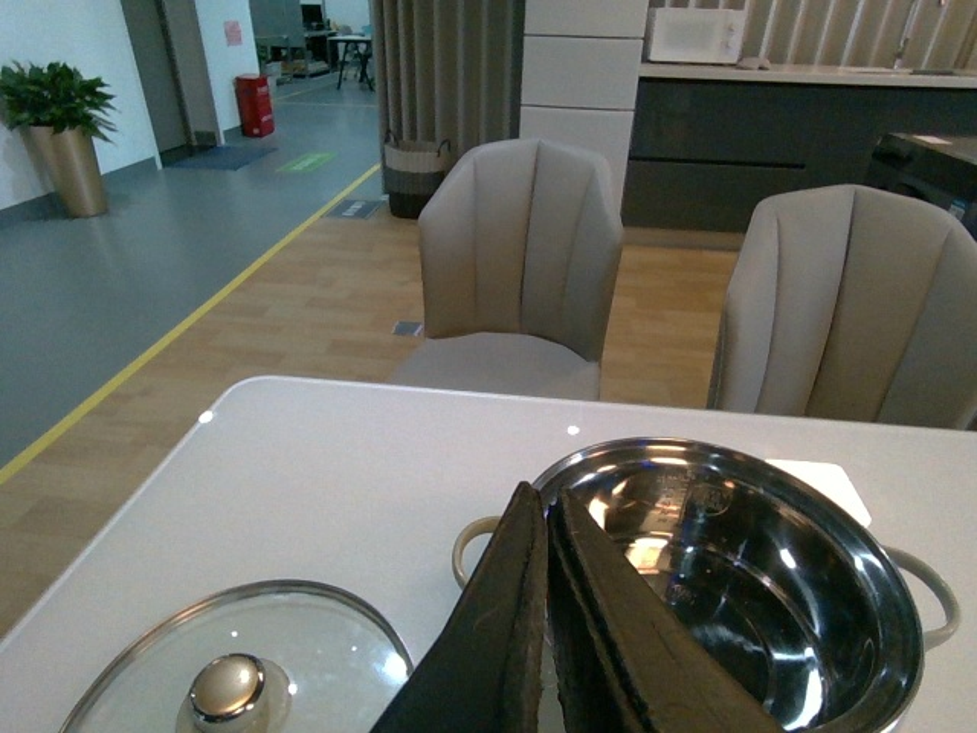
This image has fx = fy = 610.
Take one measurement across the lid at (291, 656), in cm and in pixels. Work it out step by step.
Real size ≈ 22.0 cm
Edge pixels: (116, 656), (408, 656)
Size in the image = 408 − 116 = 292 px
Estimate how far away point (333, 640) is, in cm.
47.8
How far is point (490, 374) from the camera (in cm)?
141.2
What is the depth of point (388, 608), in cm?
50.6
